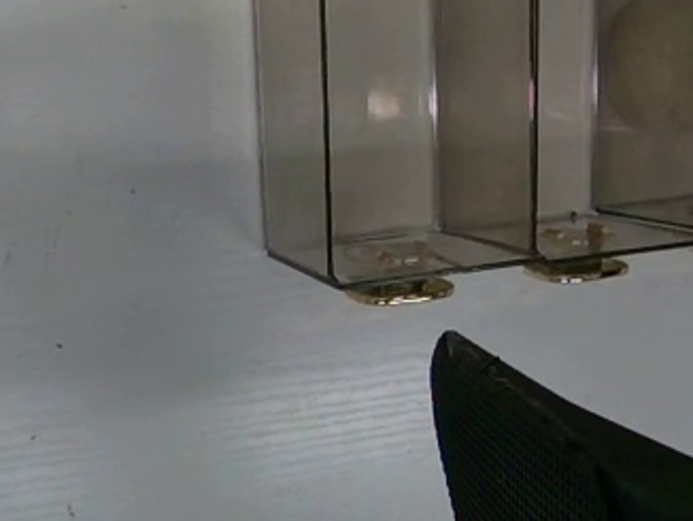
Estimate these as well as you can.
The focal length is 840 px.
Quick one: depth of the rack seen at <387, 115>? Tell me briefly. 339 millimetres, roughly.
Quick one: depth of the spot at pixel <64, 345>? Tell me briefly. 296 millimetres, roughly.
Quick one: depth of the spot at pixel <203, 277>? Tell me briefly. 315 millimetres, roughly.
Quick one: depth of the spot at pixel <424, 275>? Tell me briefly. 302 millimetres, roughly.
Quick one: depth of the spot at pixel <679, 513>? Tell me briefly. 75 millimetres, roughly.
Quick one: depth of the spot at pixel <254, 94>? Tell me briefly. 312 millimetres, roughly.
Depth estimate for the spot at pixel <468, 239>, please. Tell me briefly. The camera is 352 millimetres from the spot at pixel <468, 239>.
